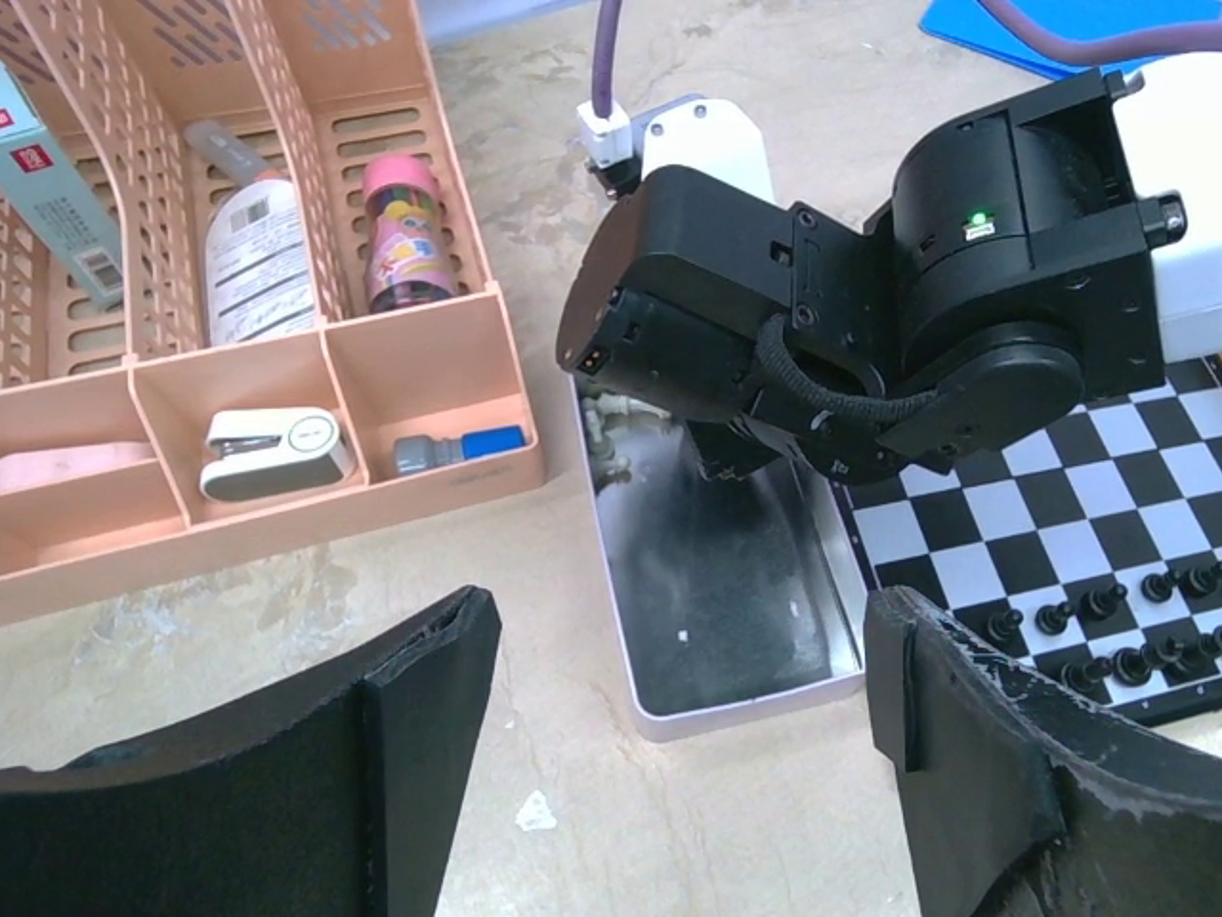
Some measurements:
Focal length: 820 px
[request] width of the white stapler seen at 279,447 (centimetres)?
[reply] 4.0
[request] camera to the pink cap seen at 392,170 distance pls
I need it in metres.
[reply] 0.485
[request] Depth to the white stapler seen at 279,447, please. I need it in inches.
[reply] 15.1
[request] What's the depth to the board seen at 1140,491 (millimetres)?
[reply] 459
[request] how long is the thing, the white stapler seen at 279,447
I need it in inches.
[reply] 2.4
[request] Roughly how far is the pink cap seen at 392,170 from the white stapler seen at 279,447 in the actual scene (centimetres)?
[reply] 19.6
